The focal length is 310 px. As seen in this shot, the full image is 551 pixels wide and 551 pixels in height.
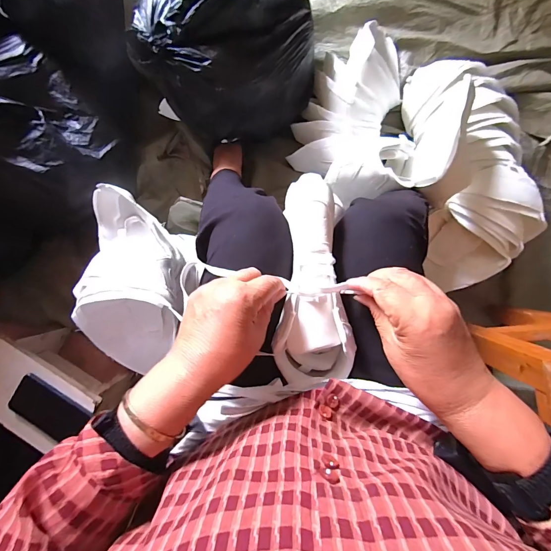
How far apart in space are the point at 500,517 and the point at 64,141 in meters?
0.831

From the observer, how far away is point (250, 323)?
0.958ft

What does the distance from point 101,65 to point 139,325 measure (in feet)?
1.793

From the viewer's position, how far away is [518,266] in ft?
2.617

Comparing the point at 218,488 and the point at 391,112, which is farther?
the point at 391,112

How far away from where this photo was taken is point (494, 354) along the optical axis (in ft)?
1.633

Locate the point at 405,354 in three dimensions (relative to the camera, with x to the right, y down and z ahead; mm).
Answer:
(109, 64, 276)

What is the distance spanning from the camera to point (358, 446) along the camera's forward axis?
0.273 meters

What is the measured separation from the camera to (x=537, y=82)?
0.728 metres

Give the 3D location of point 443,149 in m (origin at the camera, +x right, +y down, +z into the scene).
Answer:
(0.306, -0.234, 0.571)

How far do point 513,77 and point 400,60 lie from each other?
261mm

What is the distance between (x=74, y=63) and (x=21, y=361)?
618 millimetres

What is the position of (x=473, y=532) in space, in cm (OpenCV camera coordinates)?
(11.1, 14.3, 19.3)

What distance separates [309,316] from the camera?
1.125ft

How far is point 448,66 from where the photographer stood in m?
0.665

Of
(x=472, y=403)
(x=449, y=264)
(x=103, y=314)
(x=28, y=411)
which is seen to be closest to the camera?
(x=472, y=403)

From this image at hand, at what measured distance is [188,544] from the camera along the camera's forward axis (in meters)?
0.188

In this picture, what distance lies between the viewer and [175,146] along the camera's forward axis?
2.642ft

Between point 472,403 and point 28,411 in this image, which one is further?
point 28,411

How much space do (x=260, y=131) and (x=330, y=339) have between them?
56.5 cm

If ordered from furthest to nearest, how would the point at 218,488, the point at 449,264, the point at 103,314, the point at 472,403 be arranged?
the point at 449,264
the point at 103,314
the point at 472,403
the point at 218,488

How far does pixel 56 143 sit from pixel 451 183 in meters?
0.779

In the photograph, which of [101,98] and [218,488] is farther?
[101,98]
